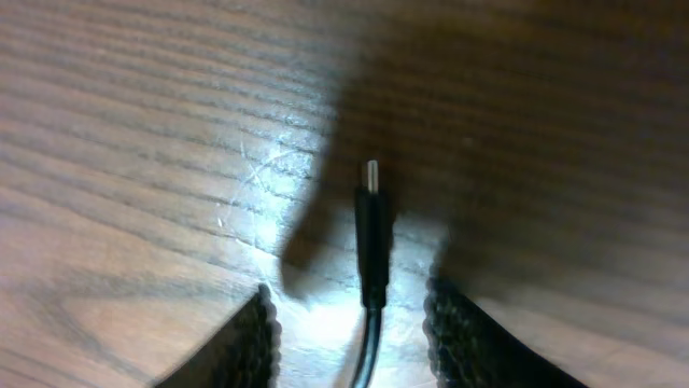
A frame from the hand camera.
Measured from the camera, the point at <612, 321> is 9 cm away.
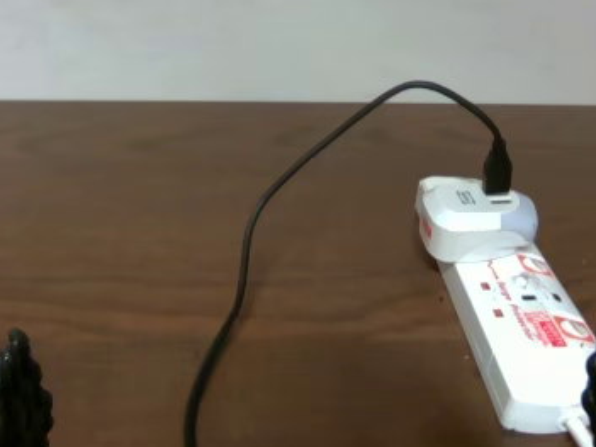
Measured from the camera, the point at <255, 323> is 34 cm away.
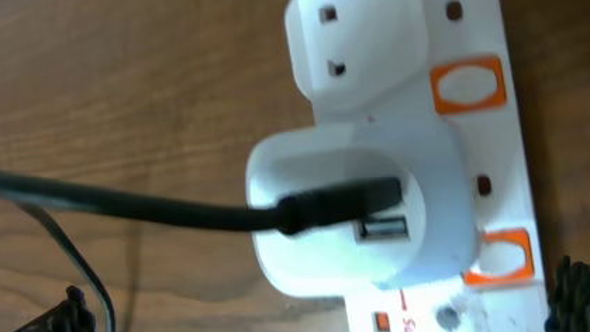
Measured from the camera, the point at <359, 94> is 15 cm away.
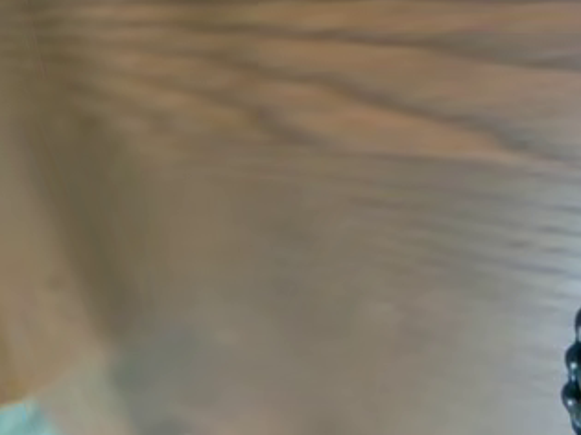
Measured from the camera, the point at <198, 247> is 28 cm away.
